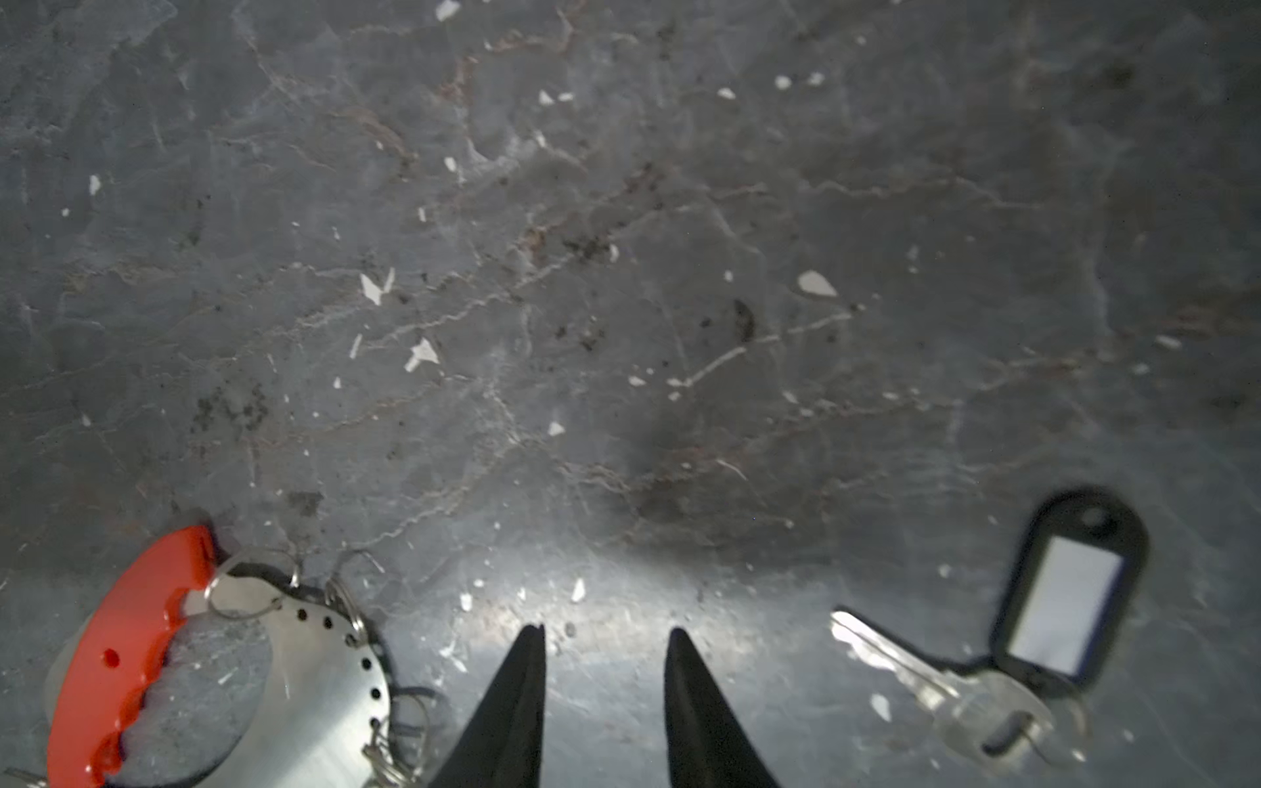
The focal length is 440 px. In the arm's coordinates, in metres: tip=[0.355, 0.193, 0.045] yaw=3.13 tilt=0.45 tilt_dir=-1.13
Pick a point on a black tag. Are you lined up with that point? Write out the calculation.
Black tag: at (1068, 601)
Going straight down, the gripper lands at: (623, 574)
Offset right in the image ~ 0.108 m
Offset up in the image ~ 0.002 m
Image right, in the arm's axes = (cos(yaw), sin(yaw)) = (cos(3.13), sin(3.13)) = (-1.000, 0.012)
Image up, in the arm's axes = (-sin(yaw), cos(yaw)) = (-0.012, -1.000)
Move = offset right * image right + offset up * image up = 0.108 * (-1.000, 0.012) + 0.002 * (-0.012, -1.000) = (-0.108, -0.001) m
New position = tip + move = (0.355, 0.193) + (-0.108, -0.001) = (0.247, 0.192) m
Length of the move = sqrt((-0.108)**2 + (-0.001)**2) = 0.108 m
Lined up (within 0.02 m)? 0.108 >= 0.02, so no
